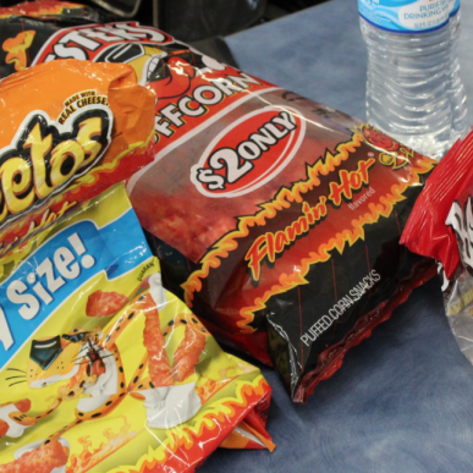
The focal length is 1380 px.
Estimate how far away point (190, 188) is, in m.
0.781
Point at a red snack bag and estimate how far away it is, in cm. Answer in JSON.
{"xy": [232, 187], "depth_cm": 78.0}
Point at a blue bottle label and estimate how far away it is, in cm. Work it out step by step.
Pixel: (408, 4)
Endpoints: (357, 5), (458, 1)
Size in the image = sqrt((458 - 357)^2 + (5 - 1)^2) = 101 px
Physical size ≈ 6.1 cm
Depth = focal length * physical size / size in the image = 1380 * 6.1 / 101 = 83.3 cm
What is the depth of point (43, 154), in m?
0.698
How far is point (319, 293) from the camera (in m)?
0.745
